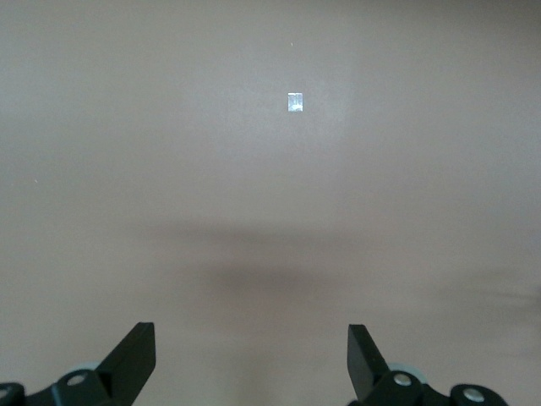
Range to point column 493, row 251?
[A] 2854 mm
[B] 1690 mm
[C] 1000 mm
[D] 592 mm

[D]

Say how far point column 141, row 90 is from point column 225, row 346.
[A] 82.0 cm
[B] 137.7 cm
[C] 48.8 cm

[C]

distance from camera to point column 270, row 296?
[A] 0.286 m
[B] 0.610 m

[B]

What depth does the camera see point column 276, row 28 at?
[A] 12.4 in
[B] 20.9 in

[B]

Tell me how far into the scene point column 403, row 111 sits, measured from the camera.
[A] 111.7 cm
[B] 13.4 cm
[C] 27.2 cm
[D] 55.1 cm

[D]

